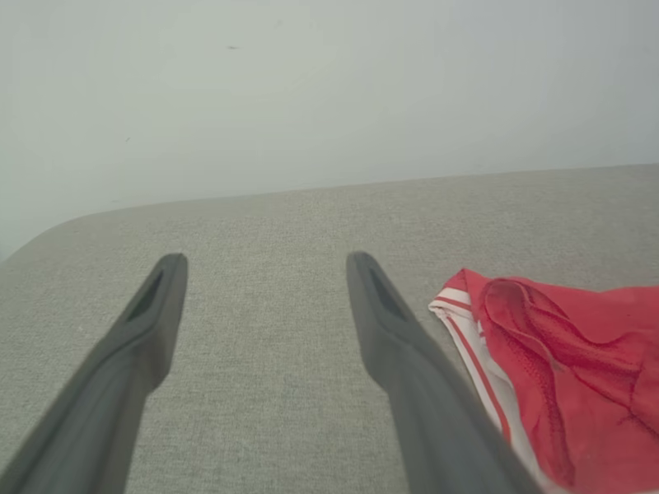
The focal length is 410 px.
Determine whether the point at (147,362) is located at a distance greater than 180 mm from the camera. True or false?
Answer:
False
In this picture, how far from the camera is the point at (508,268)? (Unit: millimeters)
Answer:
318 mm
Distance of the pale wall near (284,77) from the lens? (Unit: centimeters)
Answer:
61.4 cm
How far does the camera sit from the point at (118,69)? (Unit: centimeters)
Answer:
59.8 cm
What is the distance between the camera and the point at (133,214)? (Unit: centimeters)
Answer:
49.1 cm
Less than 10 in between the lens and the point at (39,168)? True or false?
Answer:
False
